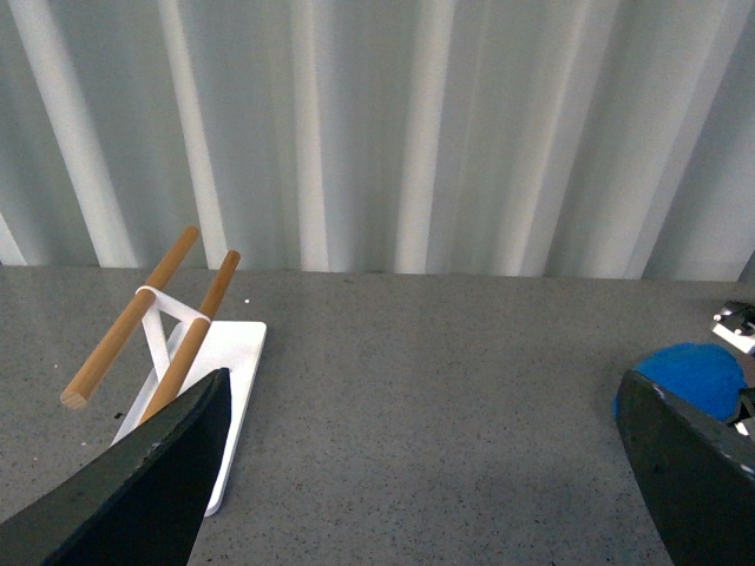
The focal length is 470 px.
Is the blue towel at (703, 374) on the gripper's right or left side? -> Right, judging by the image.
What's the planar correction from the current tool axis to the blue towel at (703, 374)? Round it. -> Shift 27 centimetres to the right and 19 centimetres down.
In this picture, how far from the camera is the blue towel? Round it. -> The depth is 40 centimetres.
